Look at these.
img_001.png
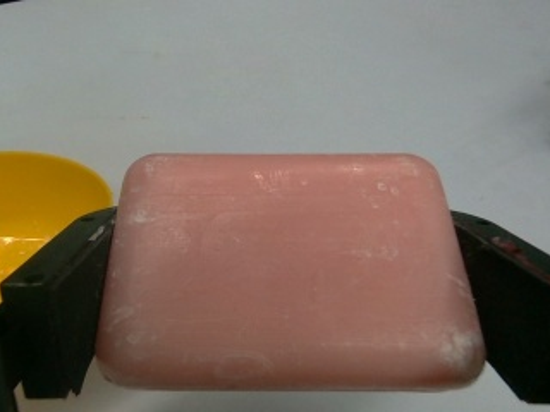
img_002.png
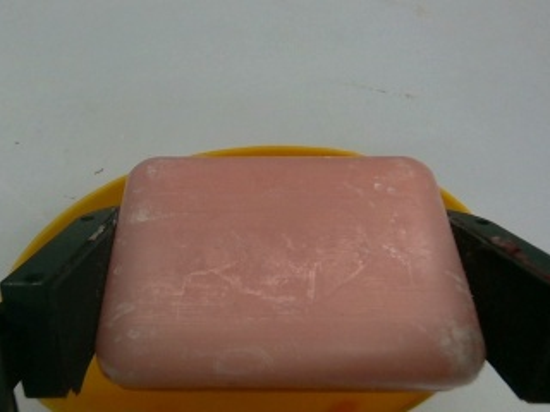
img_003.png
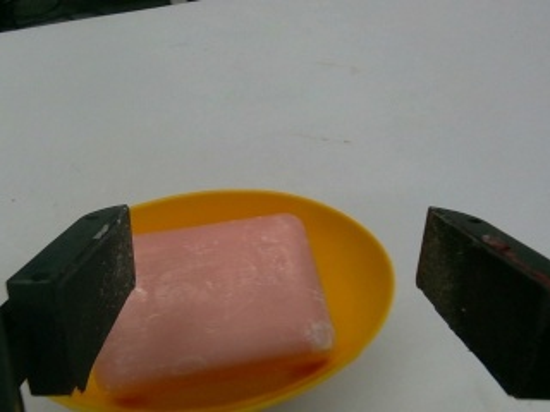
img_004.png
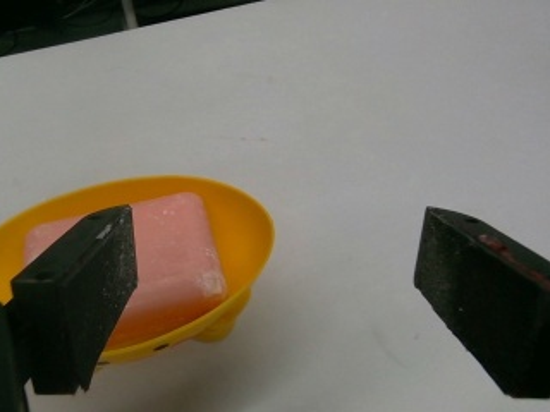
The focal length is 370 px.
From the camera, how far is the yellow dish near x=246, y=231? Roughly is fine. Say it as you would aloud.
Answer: One hundred sixty-five millimetres.
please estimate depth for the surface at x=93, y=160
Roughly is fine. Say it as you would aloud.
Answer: Two hundred thirty-nine millimetres.
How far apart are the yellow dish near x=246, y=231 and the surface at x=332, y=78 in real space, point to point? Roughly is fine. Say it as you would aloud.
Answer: One hundred ninety-five millimetres.
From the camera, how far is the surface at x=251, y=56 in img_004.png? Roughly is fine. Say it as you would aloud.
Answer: Three hundred twenty-one millimetres.
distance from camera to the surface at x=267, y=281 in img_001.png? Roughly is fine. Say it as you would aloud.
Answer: Seventy-two millimetres.
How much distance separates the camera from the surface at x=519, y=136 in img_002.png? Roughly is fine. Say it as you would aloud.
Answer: One hundred ninety-nine millimetres.
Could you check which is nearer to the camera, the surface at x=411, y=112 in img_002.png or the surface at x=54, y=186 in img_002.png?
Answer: The surface at x=54, y=186 in img_002.png.
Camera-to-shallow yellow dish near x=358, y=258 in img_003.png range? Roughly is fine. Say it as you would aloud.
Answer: One hundred forty-two millimetres.
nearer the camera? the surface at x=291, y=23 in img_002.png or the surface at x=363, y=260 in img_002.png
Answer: The surface at x=363, y=260 in img_002.png.
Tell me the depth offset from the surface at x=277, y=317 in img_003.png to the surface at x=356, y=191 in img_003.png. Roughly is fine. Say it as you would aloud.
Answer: Ninety-eight millimetres.
